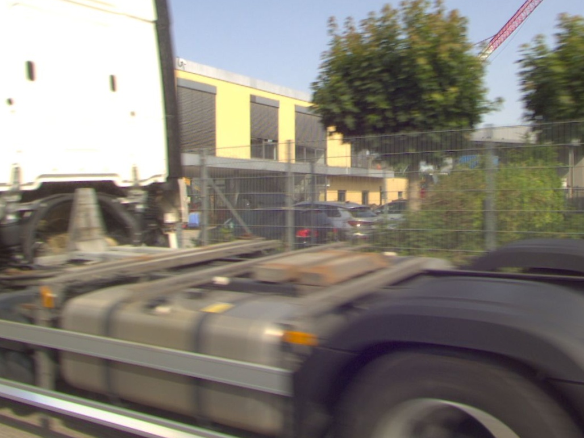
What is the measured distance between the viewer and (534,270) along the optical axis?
3481mm

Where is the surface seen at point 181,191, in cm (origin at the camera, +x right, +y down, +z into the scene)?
(-116, -28, 604)

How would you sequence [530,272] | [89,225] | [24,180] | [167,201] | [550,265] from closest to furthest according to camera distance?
[550,265], [530,272], [24,180], [89,225], [167,201]

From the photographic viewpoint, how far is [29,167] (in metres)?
4.60

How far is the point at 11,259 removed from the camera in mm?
4622

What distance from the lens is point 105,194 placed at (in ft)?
20.3

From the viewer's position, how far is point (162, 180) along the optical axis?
226 inches

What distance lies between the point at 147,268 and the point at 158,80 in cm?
236

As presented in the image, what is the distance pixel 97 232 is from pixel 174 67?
1.85m

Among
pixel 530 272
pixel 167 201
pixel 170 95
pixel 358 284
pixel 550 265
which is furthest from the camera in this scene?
pixel 167 201

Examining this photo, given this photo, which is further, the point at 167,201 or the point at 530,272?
the point at 167,201

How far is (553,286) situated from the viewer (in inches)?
126

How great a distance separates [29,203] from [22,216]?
54cm

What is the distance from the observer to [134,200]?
543 centimetres

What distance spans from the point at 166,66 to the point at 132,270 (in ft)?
8.60

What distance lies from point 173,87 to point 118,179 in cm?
112

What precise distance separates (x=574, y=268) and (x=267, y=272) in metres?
1.82

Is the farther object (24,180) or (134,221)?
(134,221)

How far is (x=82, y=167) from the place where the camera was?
4.98 meters

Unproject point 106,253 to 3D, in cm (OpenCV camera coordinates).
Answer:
(-161, 28, 501)

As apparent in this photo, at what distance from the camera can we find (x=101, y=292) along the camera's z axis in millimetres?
3999

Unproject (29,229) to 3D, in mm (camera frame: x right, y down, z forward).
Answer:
(-2068, 76, 4588)

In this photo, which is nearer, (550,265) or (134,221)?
(550,265)
